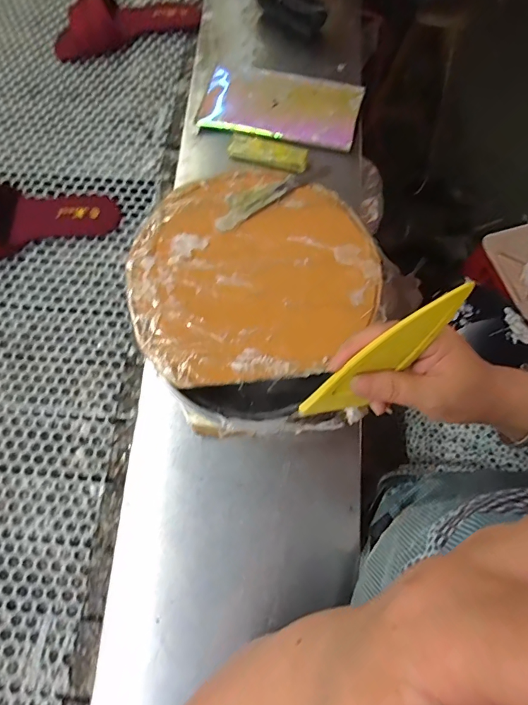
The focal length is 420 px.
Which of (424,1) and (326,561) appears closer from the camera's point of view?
(326,561)

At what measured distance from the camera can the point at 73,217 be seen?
0.561m

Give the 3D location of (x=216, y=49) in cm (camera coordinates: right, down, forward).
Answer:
(-7.1, -45.4, 63.0)

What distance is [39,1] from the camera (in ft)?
2.378

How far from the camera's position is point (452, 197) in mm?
1449

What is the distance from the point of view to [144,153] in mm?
599

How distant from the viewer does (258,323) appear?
0.401 metres

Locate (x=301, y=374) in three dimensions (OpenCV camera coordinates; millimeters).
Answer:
(34, 21, 388)

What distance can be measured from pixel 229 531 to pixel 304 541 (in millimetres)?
75

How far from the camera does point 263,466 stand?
1.440ft

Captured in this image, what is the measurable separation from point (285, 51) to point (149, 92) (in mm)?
217

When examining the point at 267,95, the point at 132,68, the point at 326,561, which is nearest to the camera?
the point at 326,561

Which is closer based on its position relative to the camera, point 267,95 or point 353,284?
point 353,284

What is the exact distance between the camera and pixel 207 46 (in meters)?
0.635

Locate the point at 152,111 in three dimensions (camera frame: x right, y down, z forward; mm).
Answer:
(-168, -360, 630)

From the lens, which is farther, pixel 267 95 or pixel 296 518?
pixel 267 95

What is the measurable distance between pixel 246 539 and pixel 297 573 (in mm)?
58

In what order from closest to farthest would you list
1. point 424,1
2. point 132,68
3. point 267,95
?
point 267,95 < point 132,68 < point 424,1

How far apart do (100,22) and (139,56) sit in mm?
66

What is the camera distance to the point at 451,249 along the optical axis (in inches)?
53.67

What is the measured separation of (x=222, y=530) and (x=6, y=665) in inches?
9.87

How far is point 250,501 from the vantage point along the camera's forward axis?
42.9 centimetres

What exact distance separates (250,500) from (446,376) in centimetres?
24.1
